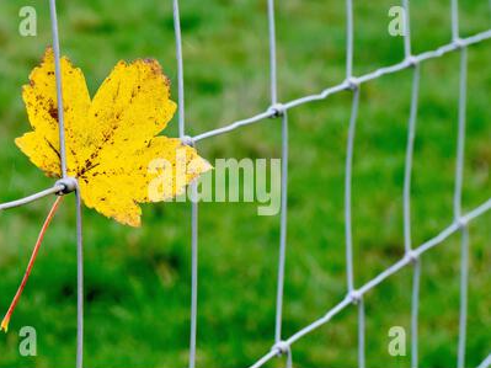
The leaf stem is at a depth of 80 centimetres.
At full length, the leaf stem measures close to 9 centimetres.
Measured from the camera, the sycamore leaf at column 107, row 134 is 84 centimetres away.
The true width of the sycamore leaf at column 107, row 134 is 11 centimetres.
